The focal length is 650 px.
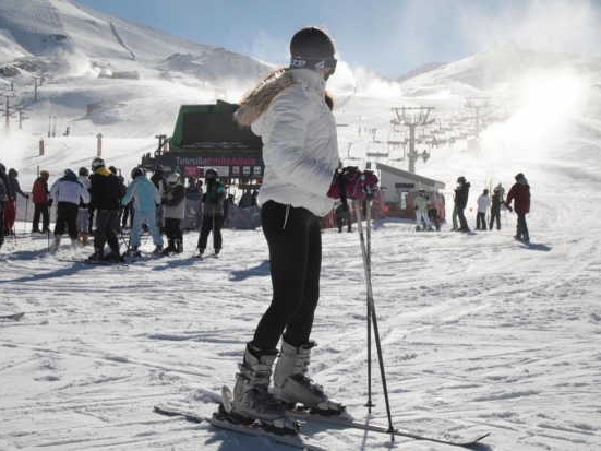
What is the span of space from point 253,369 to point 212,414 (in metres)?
0.33

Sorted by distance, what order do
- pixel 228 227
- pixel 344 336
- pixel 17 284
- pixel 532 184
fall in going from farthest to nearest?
pixel 532 184 → pixel 228 227 → pixel 17 284 → pixel 344 336

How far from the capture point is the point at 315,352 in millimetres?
4327

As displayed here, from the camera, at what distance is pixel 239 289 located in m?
7.63

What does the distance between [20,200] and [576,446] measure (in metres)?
19.9

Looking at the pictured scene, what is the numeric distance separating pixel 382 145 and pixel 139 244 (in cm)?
4776

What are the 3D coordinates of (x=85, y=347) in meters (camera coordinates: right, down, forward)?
(-1.45, 0.82, 4.38)

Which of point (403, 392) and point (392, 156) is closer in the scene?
point (403, 392)

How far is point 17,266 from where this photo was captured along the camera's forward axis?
9192 millimetres

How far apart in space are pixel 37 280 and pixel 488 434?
21.9 feet

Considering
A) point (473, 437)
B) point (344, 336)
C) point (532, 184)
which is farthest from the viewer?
point (532, 184)

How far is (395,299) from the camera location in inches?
271

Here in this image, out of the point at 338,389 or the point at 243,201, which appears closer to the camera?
the point at 338,389

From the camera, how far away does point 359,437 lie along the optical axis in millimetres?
2716

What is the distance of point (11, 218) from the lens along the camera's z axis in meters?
12.9

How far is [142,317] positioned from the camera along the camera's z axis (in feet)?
18.6

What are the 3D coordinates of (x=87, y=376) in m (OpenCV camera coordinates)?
(-1.18, 0.84, 3.62)

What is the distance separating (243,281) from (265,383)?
18.3ft

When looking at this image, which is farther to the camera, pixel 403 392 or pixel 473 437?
pixel 403 392

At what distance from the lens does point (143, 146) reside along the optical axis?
4903 centimetres

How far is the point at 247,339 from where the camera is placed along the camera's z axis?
478 centimetres

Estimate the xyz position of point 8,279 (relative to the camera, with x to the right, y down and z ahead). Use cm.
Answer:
(-362, 66, 807)

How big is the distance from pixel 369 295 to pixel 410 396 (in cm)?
63
